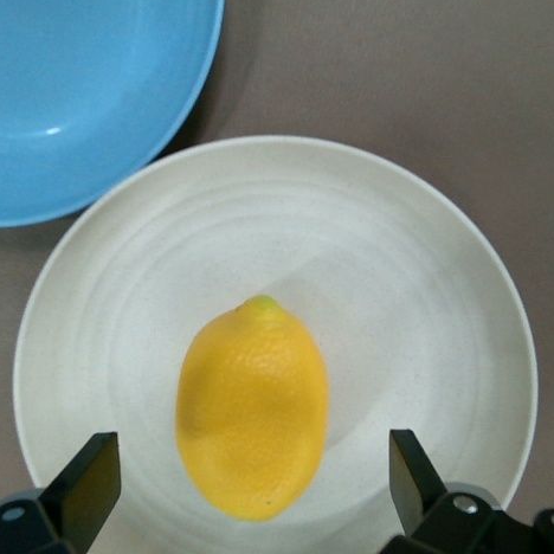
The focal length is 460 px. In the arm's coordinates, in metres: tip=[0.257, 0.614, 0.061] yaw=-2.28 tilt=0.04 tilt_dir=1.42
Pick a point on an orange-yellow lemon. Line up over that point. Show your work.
Orange-yellow lemon: pixel (255, 405)
Going straight down, the gripper lands at: (254, 436)
Gap right in the picture ≈ 0.001 m
Gap up in the picture ≈ 0.011 m
Picture right, in the arm's axes = (cos(yaw), sin(yaw)) = (cos(-2.28), sin(-2.28)) = (-0.651, -0.759)
Picture up, in the arm's axes = (-sin(yaw), cos(yaw)) = (0.759, -0.651)
Move = gap right × picture right + gap up × picture up = 0.001 × (-0.651, -0.759) + 0.011 × (0.759, -0.651) = (0.008, -0.008) m
New position = tip + move = (0.257, 0.614) + (0.008, -0.008) = (0.265, 0.606) m
Distance to move = √(0.008² + (-0.008)²) = 0.011 m
Lined up before the move (within 0.02 m)? 0.011 < 0.02, so yes
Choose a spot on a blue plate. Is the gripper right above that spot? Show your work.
Blue plate: pixel (32, 94)
Going straight down, the gripper lands at: (254, 436)
Gap right in the picture ≈ -0.098 m
Gap up in the picture ≈ 0.133 m
Picture right, in the arm's axes = (cos(yaw), sin(yaw)) = (cos(-2.28), sin(-2.28)) = (-0.651, -0.759)
Picture up, in the arm's axes = (-sin(yaw), cos(yaw)) = (0.759, -0.651)
Move = gap right × picture right + gap up × picture up = -0.098 × (-0.651, -0.759) + 0.133 × (0.759, -0.651) = (0.165, -0.012) m
New position = tip + move = (0.257, 0.614) + (0.165, -0.012) = (0.422, 0.602) m
Distance to move = √(0.165² + (-0.012)²) = 0.165 m
Lined up (within 0.02 m)? 0.165 ≥ 0.02, so no
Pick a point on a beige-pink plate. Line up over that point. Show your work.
Beige-pink plate: pixel (424, 295)
Going straight down, the gripper lands at: (254, 436)
Gap right in the picture ≈ 0.073 m
Gap up in the picture ≈ 0.042 m
Picture right, in the arm's axes = (cos(yaw), sin(yaw)) = (cos(-2.28), sin(-2.28)) = (-0.651, -0.759)
Picture up, in the arm's axes = (-sin(yaw), cos(yaw)) = (0.759, -0.651)
Move = gap right × picture right + gap up × picture up = 0.073 × (-0.651, -0.759) + 0.042 × (0.759, -0.651) = (-0.016, -0.083) m
New position = tip + move = (0.257, 0.614) + (-0.016, -0.083) = (0.241, 0.531) m
Distance to move = √((-0.016)² + (-0.083)²) = 0.085 m
Lined up before the move (within 0.02 m)? 0.085 ≥ 0.02, so no
